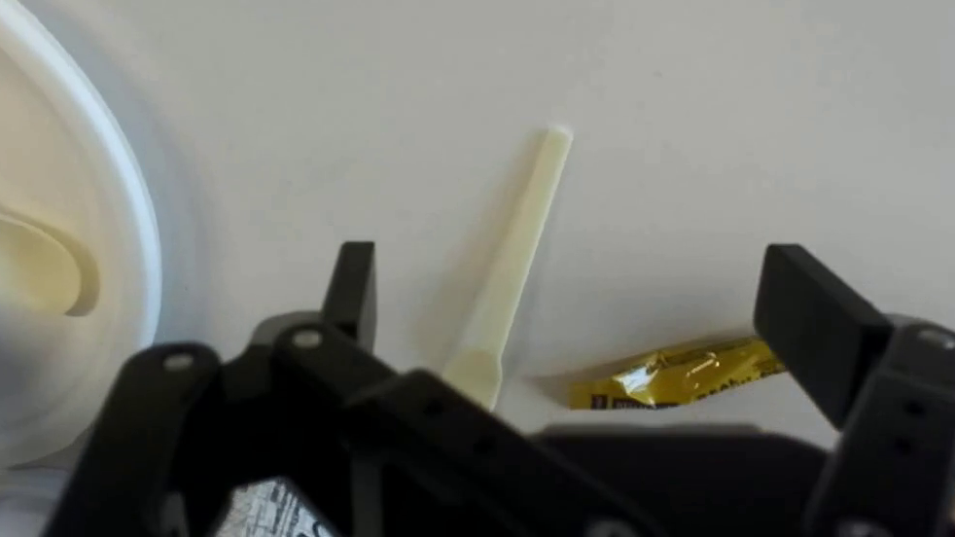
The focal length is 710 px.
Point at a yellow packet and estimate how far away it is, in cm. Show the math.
Location: (681, 373)
Edges: (668, 347), (680, 405)
Size in pixels = √((680 − 668)² + (405 − 347)²) = 59 px
Physical size ≈ 2.2 cm
Distance from the camera = focal length × physical size / size in pixels = 710 × 2.2 / 59 = 26.5 cm
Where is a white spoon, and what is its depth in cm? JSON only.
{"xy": [15, 250], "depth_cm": 27.0}
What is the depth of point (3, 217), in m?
0.261
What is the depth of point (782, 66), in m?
0.238
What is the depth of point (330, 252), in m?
0.275
